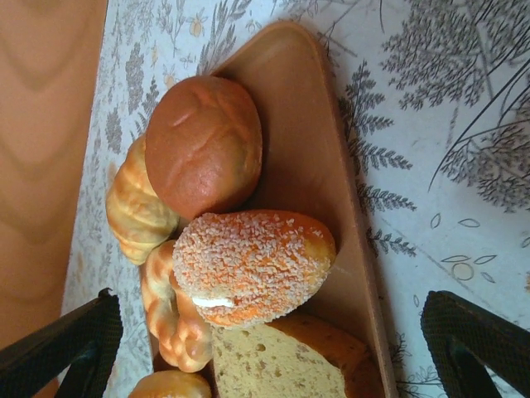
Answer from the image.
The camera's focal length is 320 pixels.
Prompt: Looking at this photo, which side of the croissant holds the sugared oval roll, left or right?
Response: right

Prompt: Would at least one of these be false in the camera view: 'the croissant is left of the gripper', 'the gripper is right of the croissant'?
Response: no

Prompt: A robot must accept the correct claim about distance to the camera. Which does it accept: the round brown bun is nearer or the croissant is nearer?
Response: the round brown bun is nearer

